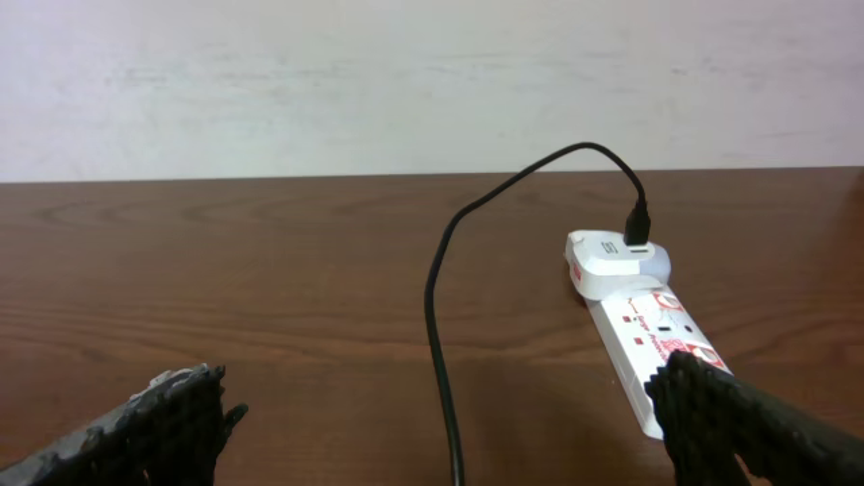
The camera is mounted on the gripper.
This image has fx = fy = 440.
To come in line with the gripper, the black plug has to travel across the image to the left.
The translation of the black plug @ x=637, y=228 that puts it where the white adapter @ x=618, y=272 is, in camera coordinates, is 1.7 cm left, 3.3 cm down and 0.5 cm back.
